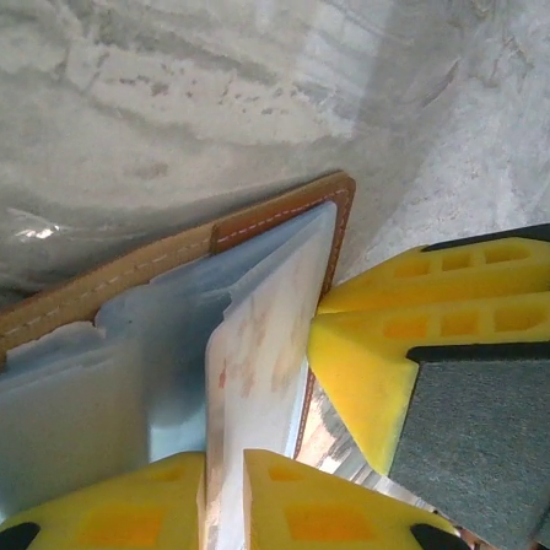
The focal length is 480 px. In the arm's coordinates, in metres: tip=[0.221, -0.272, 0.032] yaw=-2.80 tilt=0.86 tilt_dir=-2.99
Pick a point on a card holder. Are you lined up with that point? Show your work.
Card holder: pixel (128, 276)
Where the gripper would land if it went straight down: (190, 450)
Gap right in the picture ≈ -0.004 m
Gap up in the picture ≈ 0.041 m
Picture right, in the arm's axes = (cos(yaw), sin(yaw)) = (cos(-2.80), sin(-2.80)) = (-0.942, -0.335)
Picture up, in the arm's axes = (-sin(yaw), cos(yaw)) = (0.335, -0.942)
Move = gap right * picture right + gap up * picture up = -0.004 * (-0.942, -0.335) + 0.041 * (0.335, -0.942) = (0.018, -0.037) m
Target = tip + move = (0.221, -0.272) + (0.018, -0.037) = (0.239, -0.309) m
Length of the move = sqrt(0.018^2 + (-0.037)^2) = 0.041 m
Lined up (within 0.02 m)? 0.041 >= 0.02, so no
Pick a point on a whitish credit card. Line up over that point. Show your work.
Whitish credit card: pixel (268, 333)
Where the gripper would land if it went straight down: (190, 450)
Gap right in the picture ≈ 0.025 m
Gap up in the picture ≈ 0.016 m
Picture right, in the arm's axes = (cos(yaw), sin(yaw)) = (cos(-2.80), sin(-2.80)) = (-0.942, -0.335)
Picture up, in the arm's axes = (-sin(yaw), cos(yaw)) = (0.335, -0.942)
Move = gap right * picture right + gap up * picture up = 0.025 * (-0.942, -0.335) + 0.016 * (0.335, -0.942) = (-0.018, -0.023) m
Target = tip + move = (0.221, -0.272) + (-0.018, -0.023) = (0.203, -0.295) m
Length of the move = sqrt((-0.018)^2 + (-0.023)^2) = 0.029 m
Lined up to begin with (within 0.02 m)? 0.029 >= 0.02, so no
